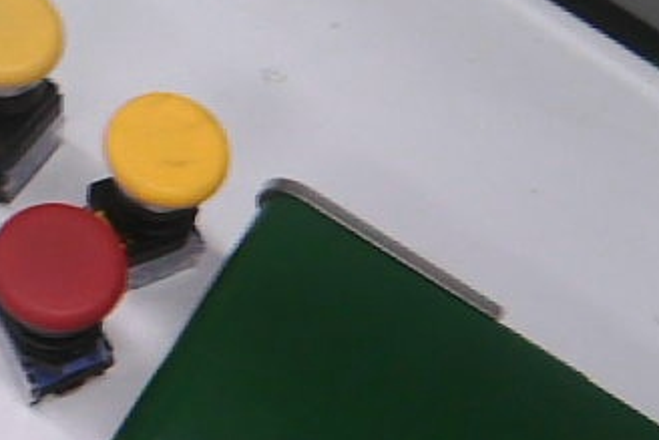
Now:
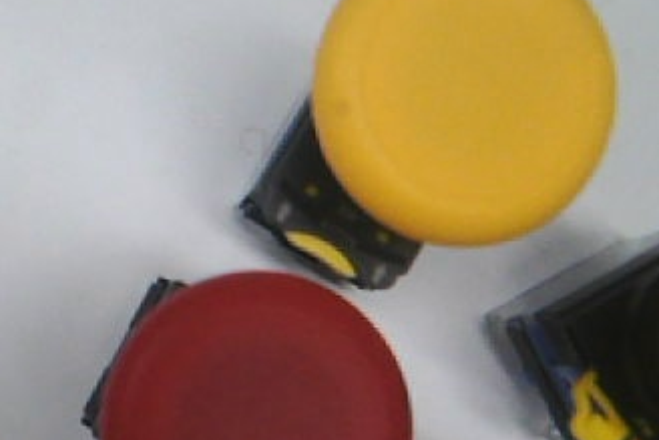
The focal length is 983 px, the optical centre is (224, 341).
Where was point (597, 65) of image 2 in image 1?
[60, 21]
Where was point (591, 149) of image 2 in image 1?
[55, 51]
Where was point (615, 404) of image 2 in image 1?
[115, 224]
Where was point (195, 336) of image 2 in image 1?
out of view
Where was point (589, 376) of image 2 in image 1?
[104, 212]
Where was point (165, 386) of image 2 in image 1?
out of view
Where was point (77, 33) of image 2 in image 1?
out of view
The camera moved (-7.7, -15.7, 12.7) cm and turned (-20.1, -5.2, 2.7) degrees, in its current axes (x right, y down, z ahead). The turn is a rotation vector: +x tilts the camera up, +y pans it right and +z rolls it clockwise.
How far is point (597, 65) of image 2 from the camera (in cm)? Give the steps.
Match in image 1: (60, 21)
Lens distortion: small
Corrected for the turn = (60, 21) rotated by (20.1, 5.2, -2.7) degrees = (101, -414)
Shift in x = 101 - 597 = -496 px
Pixels from centre = 101 - 224 = -123 px
Depth = (focal length * move right - pixels from centre * move ahead) / shift = (983 * (-7.7) - (-123) * 12.7) / (-496) = (-7569.1 - (-1562.1)) / (-496) = -6007 / (-496) = 12.1 cm
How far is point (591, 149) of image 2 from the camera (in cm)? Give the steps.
Match in image 1: (55, 51)
Lens distortion: small
Corrected for the turn = (55, 51) rotated by (20.1, 5.2, -2.7) degrees = (98, -371)
Shift in y = -371 - 149 = -520 px
Pixels from centre = -371 - 341 = -712 px
Depth = (focal length * move down - pixels from centre * move ahead) / shift = (983 * (-15.7) - (-712) * 12.7) / (-520) = (-15433.1 - (-9042.4)) / (-520) = -6390.7 / (-520) = 12.3 cm
